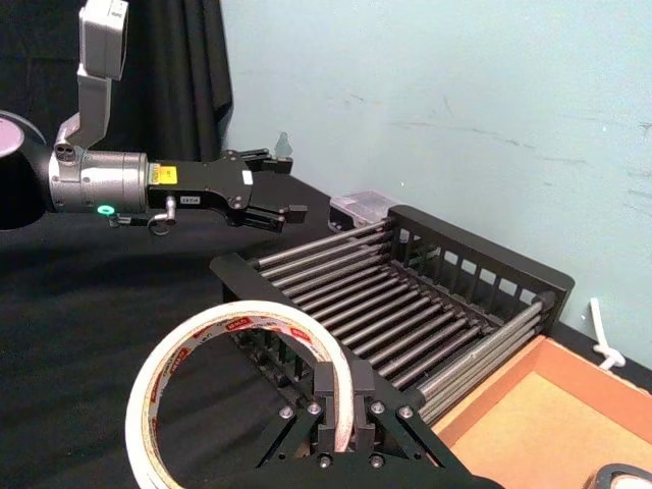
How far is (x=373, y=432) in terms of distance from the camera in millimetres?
147

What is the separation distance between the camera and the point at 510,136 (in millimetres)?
468

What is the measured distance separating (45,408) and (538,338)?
420mm

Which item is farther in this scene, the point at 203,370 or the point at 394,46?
the point at 394,46

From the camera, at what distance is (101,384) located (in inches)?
13.26

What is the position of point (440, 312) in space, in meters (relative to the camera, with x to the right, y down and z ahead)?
(0.126, 0.070, 0.451)

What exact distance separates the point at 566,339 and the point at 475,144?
0.834 feet

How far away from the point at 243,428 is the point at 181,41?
92.6cm

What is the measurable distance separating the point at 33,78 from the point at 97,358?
2.479 ft

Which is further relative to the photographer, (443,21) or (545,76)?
(443,21)

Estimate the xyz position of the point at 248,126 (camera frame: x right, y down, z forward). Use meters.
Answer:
(-0.197, -0.304, 0.984)

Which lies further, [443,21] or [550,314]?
[443,21]

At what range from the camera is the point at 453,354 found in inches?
15.51

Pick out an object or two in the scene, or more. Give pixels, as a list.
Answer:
- ring (232, 351)

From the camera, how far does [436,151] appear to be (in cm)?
55.8

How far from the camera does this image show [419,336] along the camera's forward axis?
1.327 ft

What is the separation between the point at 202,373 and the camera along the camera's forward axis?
35.5 cm

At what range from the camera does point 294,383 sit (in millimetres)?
328
